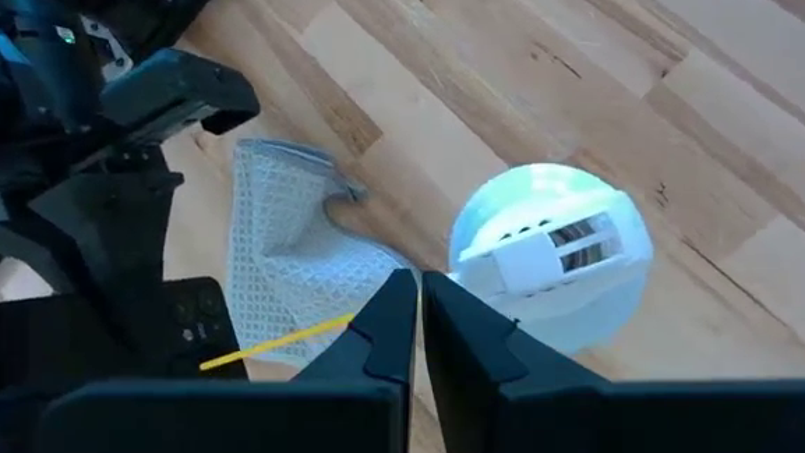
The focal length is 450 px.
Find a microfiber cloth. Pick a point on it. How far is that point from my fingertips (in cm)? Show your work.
Where the fingertips would meet: at (422, 295), depth ≈ 11.0 cm
Microfiber cloth: at (296, 259), depth ≈ 30.0 cm
Forward = object depth - fingertip depth = 30.0 - 11.0 = 19.0 cm
Right of the fingertips ≈ -6.6 cm
Down from the fingertips ≈ 1.0 cm
Straight-line distance = √(forward² + right² + down²) = √(19.0² + (-6.6)² + 1.0²) = 20.1 cm
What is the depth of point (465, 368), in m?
0.07
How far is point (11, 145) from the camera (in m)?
0.18
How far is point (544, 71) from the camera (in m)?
0.31
